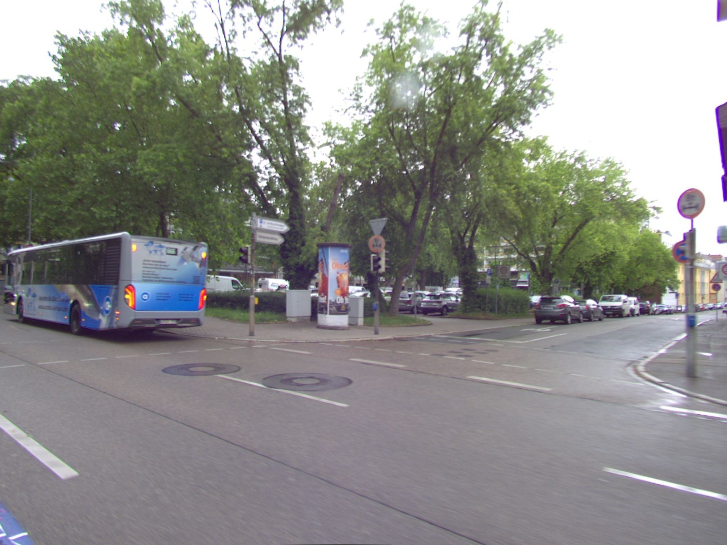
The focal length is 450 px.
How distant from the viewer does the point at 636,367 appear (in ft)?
33.5

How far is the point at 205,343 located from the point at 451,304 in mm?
22062

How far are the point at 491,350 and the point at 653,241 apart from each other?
60.1 m

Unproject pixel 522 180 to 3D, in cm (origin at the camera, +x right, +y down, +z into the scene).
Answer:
(953, -540, 2782)

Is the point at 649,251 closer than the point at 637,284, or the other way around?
the point at 649,251

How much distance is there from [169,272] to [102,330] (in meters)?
2.46

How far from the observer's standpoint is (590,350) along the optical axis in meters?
13.8

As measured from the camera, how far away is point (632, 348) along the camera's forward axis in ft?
48.0

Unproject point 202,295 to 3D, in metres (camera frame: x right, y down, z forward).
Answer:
(-4.60, 0.65, 12.76)

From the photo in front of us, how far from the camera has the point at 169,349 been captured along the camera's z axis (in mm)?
10951

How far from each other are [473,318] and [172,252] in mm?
20835

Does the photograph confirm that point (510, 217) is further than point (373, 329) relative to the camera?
Yes

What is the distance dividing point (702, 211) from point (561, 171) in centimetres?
2999

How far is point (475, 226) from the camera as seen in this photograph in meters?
31.2

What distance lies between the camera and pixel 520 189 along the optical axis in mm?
26618

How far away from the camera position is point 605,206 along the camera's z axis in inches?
1431

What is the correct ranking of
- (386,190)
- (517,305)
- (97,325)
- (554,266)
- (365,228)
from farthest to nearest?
(554,266) → (517,305) → (365,228) → (386,190) → (97,325)

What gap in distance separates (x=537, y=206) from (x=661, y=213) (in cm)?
1599

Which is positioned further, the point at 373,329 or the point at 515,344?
the point at 373,329

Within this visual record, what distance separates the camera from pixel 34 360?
855 cm

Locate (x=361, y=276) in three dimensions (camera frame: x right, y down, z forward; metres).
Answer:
(-0.16, 0.20, 23.93)

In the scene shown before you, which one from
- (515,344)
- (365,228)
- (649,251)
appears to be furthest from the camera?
(649,251)

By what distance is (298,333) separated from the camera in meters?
15.8
